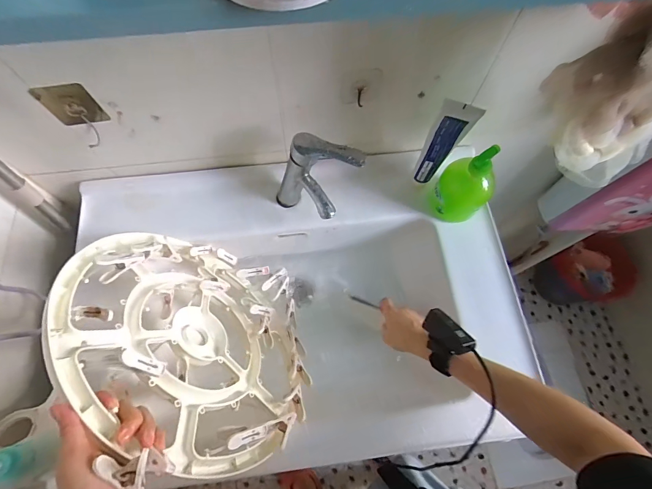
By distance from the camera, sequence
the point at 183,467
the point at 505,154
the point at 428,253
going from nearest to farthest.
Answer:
the point at 183,467
the point at 428,253
the point at 505,154

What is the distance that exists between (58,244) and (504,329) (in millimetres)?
798

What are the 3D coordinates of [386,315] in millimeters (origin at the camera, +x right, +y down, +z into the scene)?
(101, 119, 584)

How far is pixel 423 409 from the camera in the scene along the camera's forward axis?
0.553m

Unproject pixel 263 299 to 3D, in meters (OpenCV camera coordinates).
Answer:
(-0.115, 0.103, 0.650)

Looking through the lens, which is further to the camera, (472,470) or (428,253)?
(472,470)

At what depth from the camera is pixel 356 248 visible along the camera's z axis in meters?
0.668

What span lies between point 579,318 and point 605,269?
0.231 metres

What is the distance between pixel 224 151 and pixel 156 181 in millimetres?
148

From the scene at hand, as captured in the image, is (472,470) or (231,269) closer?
(231,269)

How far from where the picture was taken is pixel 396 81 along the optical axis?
0.530 m

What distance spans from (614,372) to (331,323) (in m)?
1.152

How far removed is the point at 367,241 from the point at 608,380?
3.783 feet

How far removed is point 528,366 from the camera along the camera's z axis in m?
0.540

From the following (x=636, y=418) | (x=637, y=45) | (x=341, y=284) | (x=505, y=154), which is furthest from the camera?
(x=636, y=418)

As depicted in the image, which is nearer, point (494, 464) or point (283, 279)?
point (283, 279)

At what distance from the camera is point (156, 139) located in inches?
22.57

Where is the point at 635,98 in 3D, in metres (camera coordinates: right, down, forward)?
(0.291, -0.138, 0.331)

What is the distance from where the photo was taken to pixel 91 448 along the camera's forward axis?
30.6 centimetres

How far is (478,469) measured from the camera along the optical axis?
1165 millimetres

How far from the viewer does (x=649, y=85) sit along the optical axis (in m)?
0.311

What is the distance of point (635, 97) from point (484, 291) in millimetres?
346

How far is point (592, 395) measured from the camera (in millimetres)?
1222
